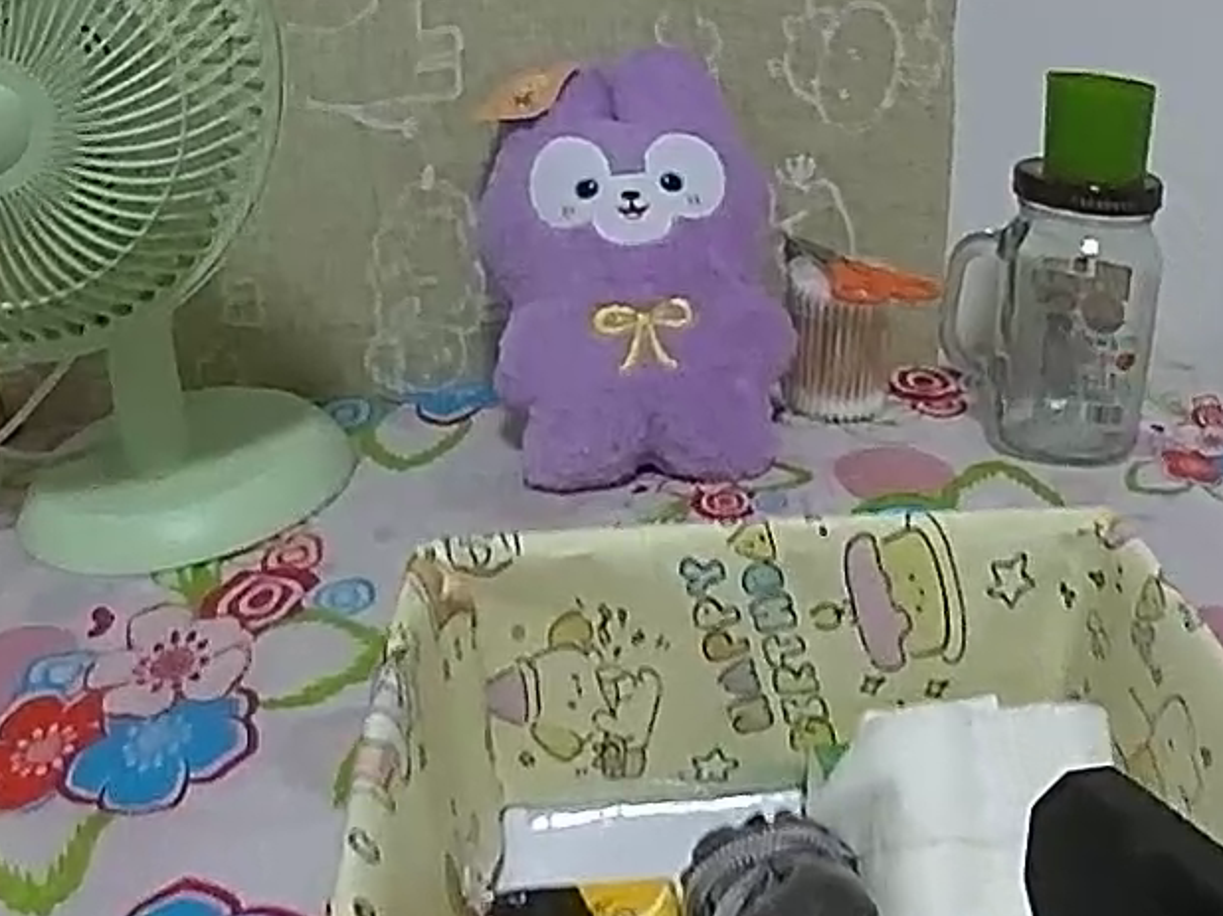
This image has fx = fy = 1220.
**Question:** In the real world, how wide is the purple plush toy?
A) 23 cm B) 13 cm
**Answer:** B

**Question:** Please tell me whether the purple plush toy or the green fan is farther from the camera.
A) the purple plush toy B) the green fan
**Answer:** A

